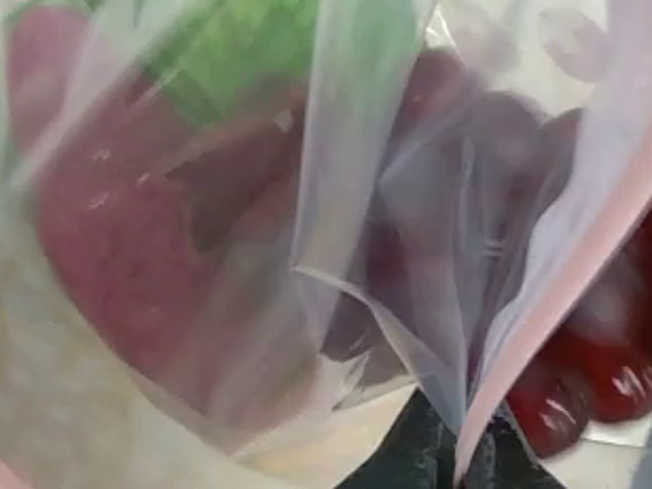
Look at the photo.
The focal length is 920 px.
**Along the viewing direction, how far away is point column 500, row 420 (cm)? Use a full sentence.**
By my estimate, point column 500, row 420 is 12.0 cm from the camera.

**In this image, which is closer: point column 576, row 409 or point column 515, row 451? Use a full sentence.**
The nearer to the camera, of point column 576, row 409 and point column 515, row 451, is point column 515, row 451.

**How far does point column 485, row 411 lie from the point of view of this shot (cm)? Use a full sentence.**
The camera sees point column 485, row 411 at a depth of 11.2 cm.

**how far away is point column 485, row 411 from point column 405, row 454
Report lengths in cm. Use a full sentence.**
The Euclidean distance from point column 405, row 454 to point column 485, row 411 measures 1.2 cm.

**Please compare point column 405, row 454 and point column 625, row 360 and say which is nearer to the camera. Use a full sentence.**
Looking at point column 405, row 454 and point column 625, row 360, what sits nearer the lens is point column 405, row 454.

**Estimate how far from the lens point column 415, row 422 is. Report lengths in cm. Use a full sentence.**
From where the picture was taken, point column 415, row 422 is about 12.0 cm away.

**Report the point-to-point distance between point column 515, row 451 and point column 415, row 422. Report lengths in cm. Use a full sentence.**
The distance from point column 515, row 451 to point column 415, row 422 is 1.7 cm.

